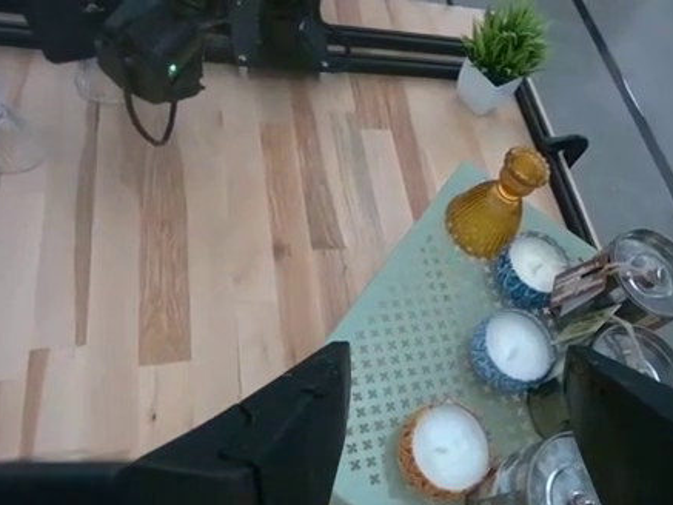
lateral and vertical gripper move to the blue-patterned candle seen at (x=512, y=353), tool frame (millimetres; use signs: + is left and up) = [-64, -127]
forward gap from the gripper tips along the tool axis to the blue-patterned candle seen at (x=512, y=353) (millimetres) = 235
